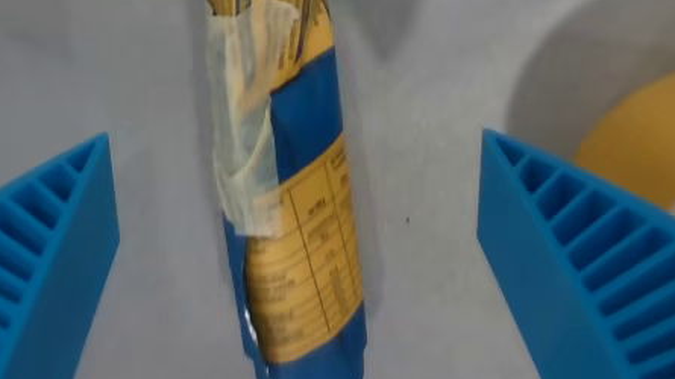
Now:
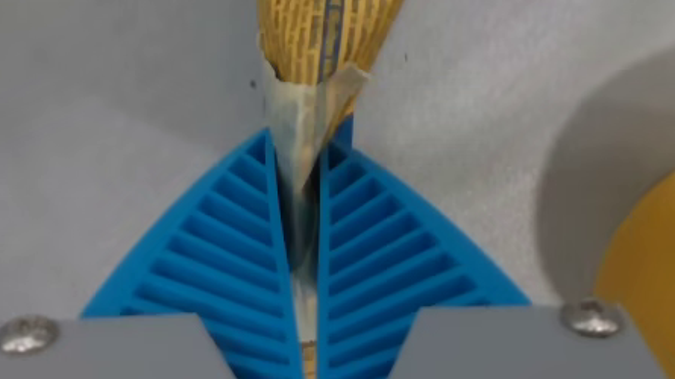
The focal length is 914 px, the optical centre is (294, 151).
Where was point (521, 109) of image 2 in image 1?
[492, 38]
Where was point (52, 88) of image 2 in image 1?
[71, 18]
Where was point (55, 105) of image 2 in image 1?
[74, 33]
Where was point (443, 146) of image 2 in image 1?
[422, 71]
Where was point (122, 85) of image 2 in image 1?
[134, 15]
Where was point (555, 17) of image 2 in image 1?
out of view
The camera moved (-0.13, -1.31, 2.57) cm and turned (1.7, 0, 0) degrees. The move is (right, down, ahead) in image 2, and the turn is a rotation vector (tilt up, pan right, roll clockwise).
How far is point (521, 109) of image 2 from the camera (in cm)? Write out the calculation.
In image 1: (492, 38)
Lens distortion: small
With the camera's turn undone = (492, 38) rotated by (-1.7, 0, 0) degrees = (491, 65)
Parallax in y = 65 − 109 = -44 px
Pixels from centre = 65 − 151 = -86 px
Depth = (focal length × move down − pixels from centre × move ahead) / parallax = (914 × (-1.31) − (-86) × 2.57) / (-44) = (-1197.34 − (-221.02)) / (-44) = -976.32 / (-44) = 22.2 cm
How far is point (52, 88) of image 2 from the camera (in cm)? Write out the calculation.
In image 1: (71, 18)
Lens distortion: small
With the camera's turn undone = (71, 18) rotated by (-1.7, 0, 0) degrees = (72, 46)
Parallax in y = 46 − 88 = -42 px
Pixels from centre = 46 − 151 = -105 px
Depth = (focal length × move down − pixels from centre × move ahead) / parallax = (914 × (-1.31) − (-105) × 2.57) / (-42) = (-1197.34 − (-269.85)) / (-42) = -927.49 / (-42) = 22.1 cm
